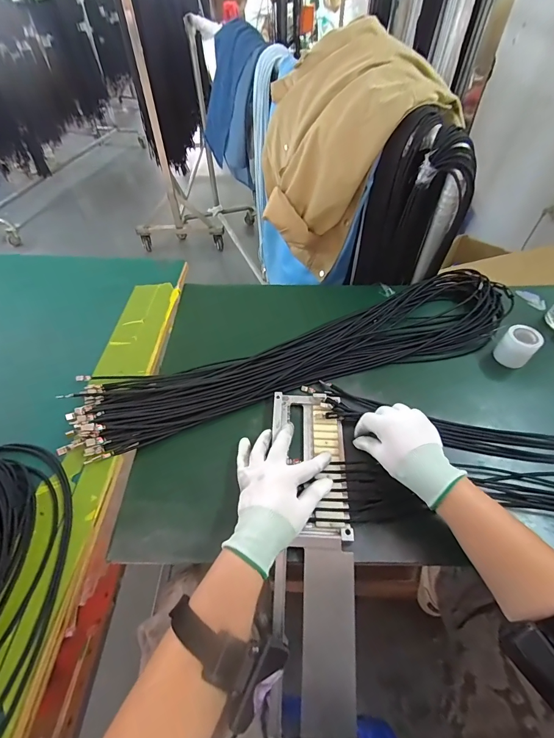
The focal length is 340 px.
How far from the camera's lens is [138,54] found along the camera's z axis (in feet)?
4.832

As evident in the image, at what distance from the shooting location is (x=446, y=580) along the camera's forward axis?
0.588 meters

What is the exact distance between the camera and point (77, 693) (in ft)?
1.857

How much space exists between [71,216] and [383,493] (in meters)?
2.614

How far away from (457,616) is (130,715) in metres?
0.424

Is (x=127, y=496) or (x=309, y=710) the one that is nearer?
(x=309, y=710)

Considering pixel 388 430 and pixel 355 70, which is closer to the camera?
pixel 388 430

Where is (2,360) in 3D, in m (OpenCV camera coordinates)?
(-0.606, -0.019, 0.757)

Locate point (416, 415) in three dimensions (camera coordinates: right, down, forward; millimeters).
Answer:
(181, 61, 446)

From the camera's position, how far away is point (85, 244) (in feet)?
7.704

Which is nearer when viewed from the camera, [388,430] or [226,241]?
[388,430]

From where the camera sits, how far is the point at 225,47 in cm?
108.7

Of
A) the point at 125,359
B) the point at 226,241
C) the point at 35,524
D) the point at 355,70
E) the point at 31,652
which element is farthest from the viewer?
the point at 226,241

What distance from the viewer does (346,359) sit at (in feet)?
1.855

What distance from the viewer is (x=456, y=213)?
583 mm

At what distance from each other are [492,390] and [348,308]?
293 mm

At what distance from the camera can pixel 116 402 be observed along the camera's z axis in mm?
488

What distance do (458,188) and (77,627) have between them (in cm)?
100.7

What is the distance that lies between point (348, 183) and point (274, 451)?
21.57 inches

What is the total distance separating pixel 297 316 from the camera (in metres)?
0.690

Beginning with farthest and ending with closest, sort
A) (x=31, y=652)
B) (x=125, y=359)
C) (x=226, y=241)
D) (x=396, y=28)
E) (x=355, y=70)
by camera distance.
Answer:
(x=226, y=241) → (x=396, y=28) → (x=355, y=70) → (x=125, y=359) → (x=31, y=652)

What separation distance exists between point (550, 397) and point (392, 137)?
20.07 inches

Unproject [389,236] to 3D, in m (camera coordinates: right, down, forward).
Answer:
(0.219, -0.257, 0.668)
